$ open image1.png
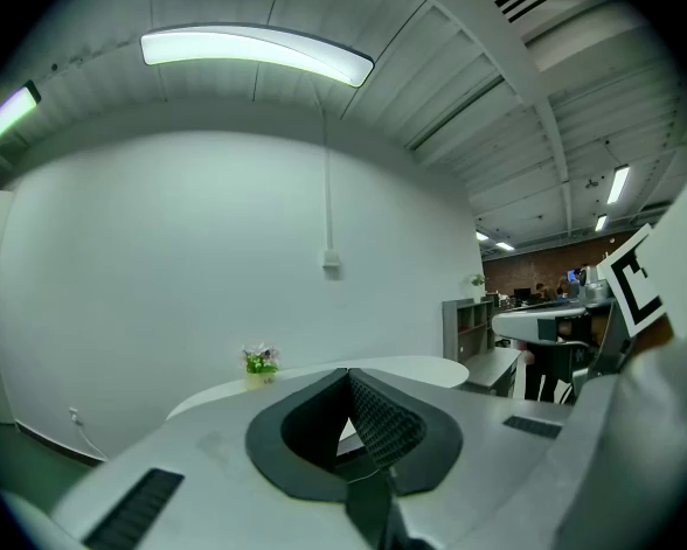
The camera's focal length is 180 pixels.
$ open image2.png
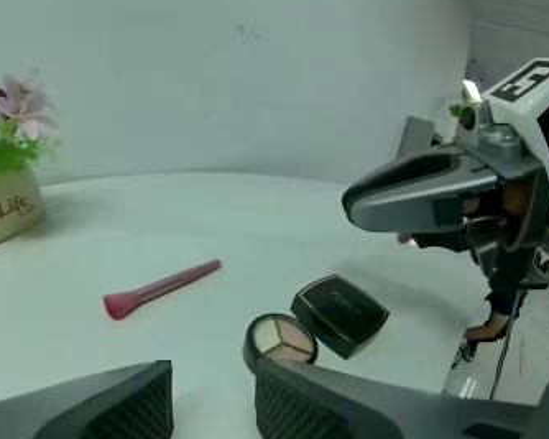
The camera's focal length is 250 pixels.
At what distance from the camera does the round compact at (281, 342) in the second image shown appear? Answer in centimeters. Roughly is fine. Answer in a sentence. From the lens, the round compact at (281, 342) in the second image shown is about 15 centimeters away.
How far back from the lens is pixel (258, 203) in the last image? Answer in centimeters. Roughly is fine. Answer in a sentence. The range from the camera to pixel (258, 203) in the last image is 42 centimeters.
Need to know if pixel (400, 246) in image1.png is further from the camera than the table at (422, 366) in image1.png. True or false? True
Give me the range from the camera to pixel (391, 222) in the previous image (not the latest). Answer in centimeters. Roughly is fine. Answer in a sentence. From the lens, pixel (391, 222) in the previous image (not the latest) is about 125 centimeters away.
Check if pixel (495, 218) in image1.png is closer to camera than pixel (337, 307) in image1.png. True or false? False
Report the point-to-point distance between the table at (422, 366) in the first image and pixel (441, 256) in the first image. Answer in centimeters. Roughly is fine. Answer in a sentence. The distance of the table at (422, 366) in the first image from pixel (441, 256) in the first image is about 104 centimeters.
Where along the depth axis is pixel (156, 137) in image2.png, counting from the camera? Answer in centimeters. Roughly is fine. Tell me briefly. The camera depth at pixel (156, 137) in image2.png is 44 centimeters.
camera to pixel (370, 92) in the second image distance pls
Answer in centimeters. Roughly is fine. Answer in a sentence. The image puts pixel (370, 92) in the second image at a depth of 85 centimeters.
